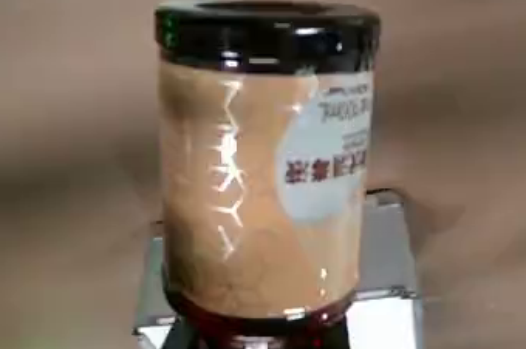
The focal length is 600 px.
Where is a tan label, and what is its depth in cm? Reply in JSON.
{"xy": [242, 255], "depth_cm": 11.6}
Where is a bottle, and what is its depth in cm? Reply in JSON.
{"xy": [263, 81], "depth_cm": 10.4}
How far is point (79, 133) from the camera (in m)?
0.511
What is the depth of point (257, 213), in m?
0.113
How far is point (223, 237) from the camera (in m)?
0.116
